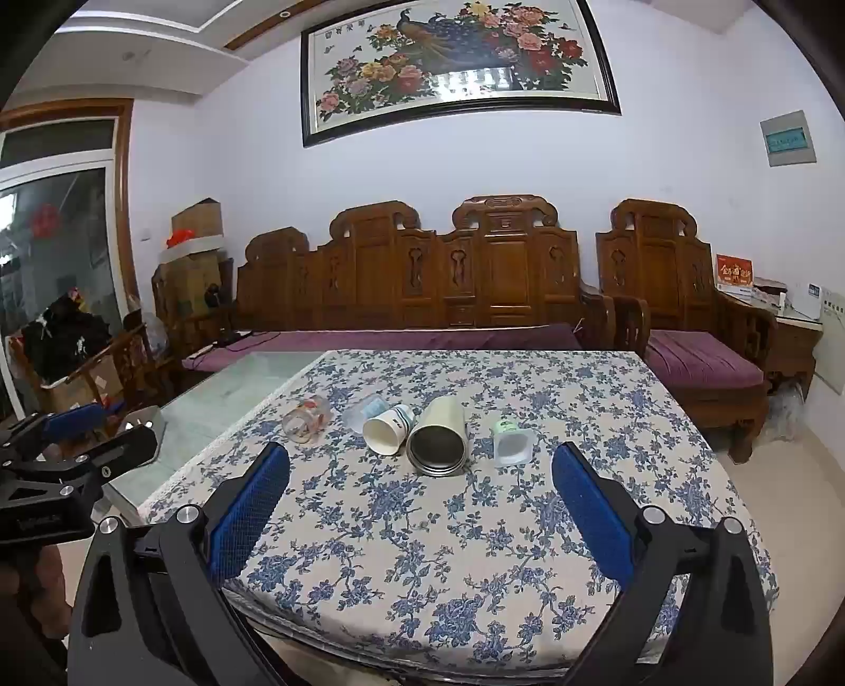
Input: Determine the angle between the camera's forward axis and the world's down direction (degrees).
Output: 71 deg
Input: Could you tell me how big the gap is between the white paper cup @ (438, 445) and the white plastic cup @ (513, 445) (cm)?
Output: 4.1 centimeters
